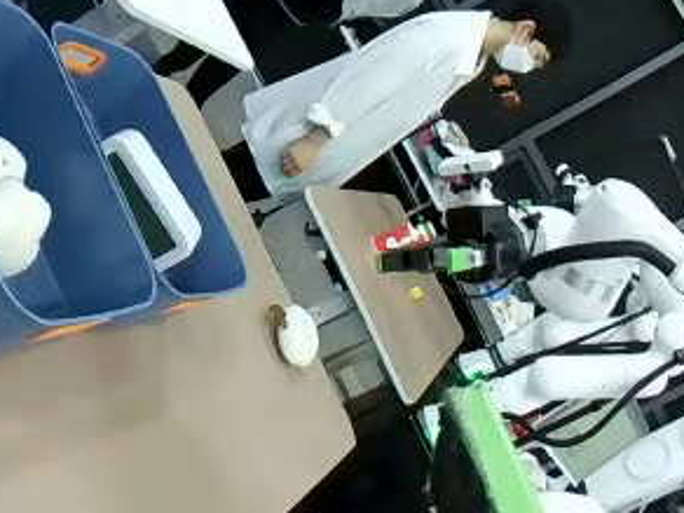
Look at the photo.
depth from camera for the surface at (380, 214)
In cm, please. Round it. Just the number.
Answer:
265
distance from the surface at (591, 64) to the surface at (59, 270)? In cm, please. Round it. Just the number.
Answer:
361
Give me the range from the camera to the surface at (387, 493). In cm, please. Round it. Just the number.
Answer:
238
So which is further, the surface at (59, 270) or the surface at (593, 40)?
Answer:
surface at (593, 40)
